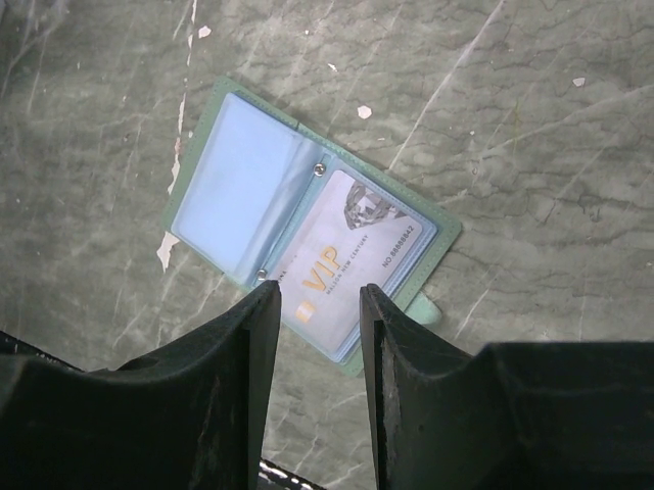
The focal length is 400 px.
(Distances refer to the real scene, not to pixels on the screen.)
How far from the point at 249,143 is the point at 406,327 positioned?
0.16 metres

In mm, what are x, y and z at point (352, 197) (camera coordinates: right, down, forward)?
(9, -23, 208)

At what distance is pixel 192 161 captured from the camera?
0.25 metres

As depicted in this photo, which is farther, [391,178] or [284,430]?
[284,430]

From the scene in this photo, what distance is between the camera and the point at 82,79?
0.27 meters

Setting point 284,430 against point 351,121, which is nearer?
point 351,121

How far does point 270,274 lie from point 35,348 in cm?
24.5

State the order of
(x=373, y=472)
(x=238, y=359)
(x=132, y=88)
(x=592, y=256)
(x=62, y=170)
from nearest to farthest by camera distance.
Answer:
(x=238, y=359), (x=592, y=256), (x=373, y=472), (x=132, y=88), (x=62, y=170)

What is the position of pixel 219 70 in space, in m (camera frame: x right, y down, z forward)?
(-0.068, -0.101, 0.236)

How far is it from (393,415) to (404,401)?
0.01 meters

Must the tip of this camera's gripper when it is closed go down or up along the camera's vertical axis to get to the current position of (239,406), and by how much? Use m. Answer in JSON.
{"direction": "down", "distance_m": 0.021}

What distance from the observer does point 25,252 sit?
1.042 feet

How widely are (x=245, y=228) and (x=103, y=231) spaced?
125 mm

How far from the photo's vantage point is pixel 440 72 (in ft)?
0.64

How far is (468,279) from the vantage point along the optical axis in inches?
7.91

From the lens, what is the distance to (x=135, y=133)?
26.3cm

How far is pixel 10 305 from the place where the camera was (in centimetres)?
33.3

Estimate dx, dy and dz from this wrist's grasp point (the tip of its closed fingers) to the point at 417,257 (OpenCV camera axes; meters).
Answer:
(0.045, -0.009, 0.054)

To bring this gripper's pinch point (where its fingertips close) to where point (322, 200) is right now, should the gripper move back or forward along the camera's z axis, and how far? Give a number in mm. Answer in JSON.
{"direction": "forward", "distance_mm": 64}

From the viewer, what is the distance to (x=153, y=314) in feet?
0.91

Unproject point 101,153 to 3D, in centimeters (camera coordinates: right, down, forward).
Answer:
(-16.1, -6.1, 27.6)

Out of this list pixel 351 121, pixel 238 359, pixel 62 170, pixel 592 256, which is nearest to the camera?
pixel 238 359

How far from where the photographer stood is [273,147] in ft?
0.72

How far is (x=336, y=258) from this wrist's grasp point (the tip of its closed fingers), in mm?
66

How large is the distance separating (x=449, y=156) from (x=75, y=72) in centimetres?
26.0

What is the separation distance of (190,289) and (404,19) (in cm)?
20.2

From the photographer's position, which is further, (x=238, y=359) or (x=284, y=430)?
(x=284, y=430)
